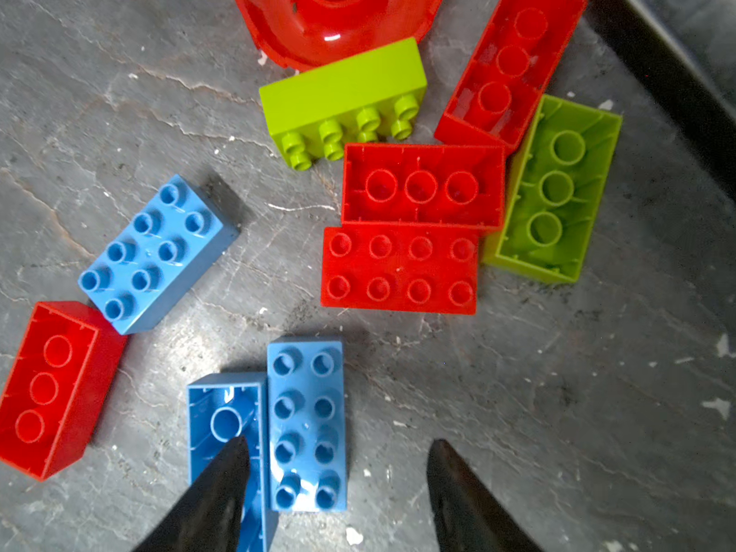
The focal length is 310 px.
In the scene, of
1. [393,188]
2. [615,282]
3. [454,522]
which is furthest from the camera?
[615,282]

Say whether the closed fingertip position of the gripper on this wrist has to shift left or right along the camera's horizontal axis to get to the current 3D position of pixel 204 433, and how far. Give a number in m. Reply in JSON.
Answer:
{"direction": "left", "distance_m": 0.059}

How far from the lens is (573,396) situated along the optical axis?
0.147 m

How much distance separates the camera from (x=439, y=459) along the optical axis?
86mm

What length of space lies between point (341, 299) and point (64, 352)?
0.124 m

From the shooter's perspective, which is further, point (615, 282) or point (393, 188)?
point (615, 282)

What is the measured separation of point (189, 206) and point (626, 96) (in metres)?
0.204

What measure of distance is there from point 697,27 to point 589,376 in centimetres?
12.7

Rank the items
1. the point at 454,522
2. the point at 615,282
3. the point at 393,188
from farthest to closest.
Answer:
the point at 615,282, the point at 393,188, the point at 454,522

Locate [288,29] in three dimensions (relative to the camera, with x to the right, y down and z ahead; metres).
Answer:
(-0.037, -0.107, 0.140)

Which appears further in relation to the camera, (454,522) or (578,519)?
(578,519)

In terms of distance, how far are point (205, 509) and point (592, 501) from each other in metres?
0.162

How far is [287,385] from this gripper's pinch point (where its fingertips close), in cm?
3.8

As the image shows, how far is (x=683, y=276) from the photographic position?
151 mm

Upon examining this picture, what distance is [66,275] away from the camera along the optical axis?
144mm

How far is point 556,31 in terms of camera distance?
133 millimetres

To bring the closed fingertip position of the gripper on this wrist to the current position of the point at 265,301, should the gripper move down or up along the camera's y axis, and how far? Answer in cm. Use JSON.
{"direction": "up", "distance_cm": 3.9}

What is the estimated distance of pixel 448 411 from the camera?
5.72 inches

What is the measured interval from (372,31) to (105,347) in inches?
7.01

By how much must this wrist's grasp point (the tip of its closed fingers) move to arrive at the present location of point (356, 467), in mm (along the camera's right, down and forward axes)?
(4, 32, 49)

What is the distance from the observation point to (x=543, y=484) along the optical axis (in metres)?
0.145

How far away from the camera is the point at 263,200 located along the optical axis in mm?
148

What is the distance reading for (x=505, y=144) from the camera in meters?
0.127

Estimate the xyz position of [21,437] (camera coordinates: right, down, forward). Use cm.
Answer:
(-14.8, 6.5, 11.8)

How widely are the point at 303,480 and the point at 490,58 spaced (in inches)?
7.19

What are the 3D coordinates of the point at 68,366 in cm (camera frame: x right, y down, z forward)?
(-13.0, 3.7, 12.2)
